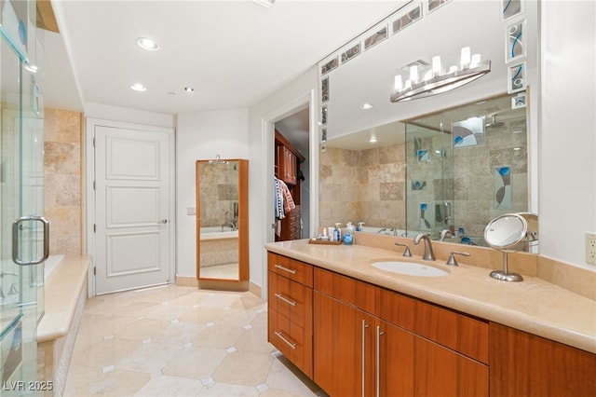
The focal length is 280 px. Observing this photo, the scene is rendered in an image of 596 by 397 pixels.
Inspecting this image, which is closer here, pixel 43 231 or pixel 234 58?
pixel 43 231

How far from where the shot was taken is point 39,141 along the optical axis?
1.44m

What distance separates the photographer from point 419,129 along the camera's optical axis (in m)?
1.81

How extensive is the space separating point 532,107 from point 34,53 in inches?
91.9

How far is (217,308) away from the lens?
314cm

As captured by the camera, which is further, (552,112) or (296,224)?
(296,224)

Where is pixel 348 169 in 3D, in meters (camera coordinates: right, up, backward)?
(0.42, 0.24, -2.29)

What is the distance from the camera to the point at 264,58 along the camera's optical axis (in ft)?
7.95

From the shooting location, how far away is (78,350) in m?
2.22

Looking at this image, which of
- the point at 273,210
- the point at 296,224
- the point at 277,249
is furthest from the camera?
the point at 296,224

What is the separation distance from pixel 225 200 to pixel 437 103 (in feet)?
9.14

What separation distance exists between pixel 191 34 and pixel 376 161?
1662mm

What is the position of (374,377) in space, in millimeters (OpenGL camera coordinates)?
(357, -833, -1291)

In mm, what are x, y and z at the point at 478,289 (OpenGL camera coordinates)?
(700, -353, -1079)

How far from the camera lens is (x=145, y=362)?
2.09 metres

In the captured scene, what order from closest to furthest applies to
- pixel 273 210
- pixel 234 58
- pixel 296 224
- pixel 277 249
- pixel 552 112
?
pixel 552 112 < pixel 277 249 < pixel 234 58 < pixel 273 210 < pixel 296 224

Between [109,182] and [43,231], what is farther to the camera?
[109,182]

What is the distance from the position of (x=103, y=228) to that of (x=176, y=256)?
0.97 m

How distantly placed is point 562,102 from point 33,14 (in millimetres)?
2258

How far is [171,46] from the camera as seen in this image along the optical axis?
222 cm

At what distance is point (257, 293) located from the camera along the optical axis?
3482 millimetres

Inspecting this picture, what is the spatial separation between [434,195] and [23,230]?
2.12 m

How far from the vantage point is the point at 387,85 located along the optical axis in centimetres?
201
